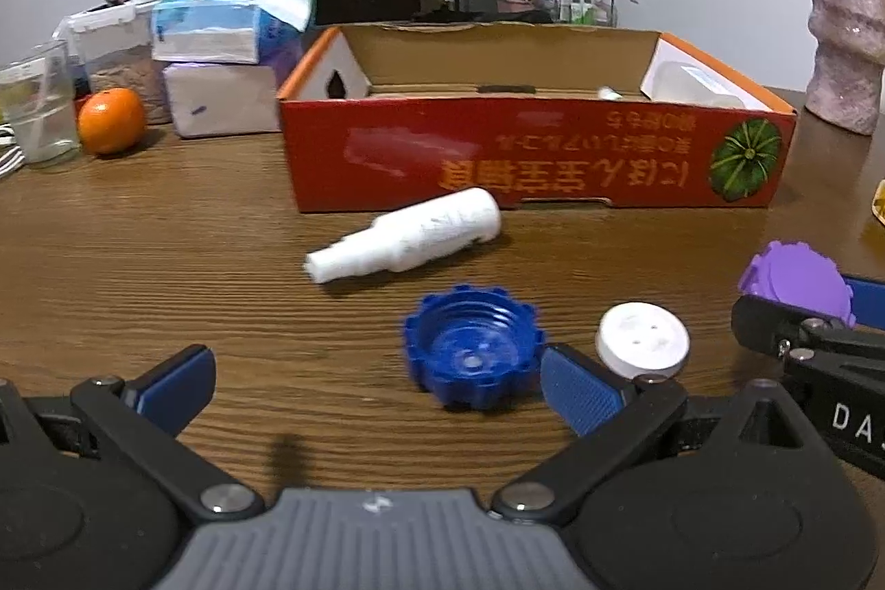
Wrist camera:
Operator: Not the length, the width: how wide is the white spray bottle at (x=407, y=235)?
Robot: It's about 2.9 centimeters across.
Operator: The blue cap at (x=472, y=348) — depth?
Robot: That's 20.4 centimeters.
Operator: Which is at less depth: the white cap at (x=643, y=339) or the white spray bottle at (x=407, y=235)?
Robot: the white cap
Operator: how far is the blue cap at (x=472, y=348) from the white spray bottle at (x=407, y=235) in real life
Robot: Roughly 6.5 centimeters.
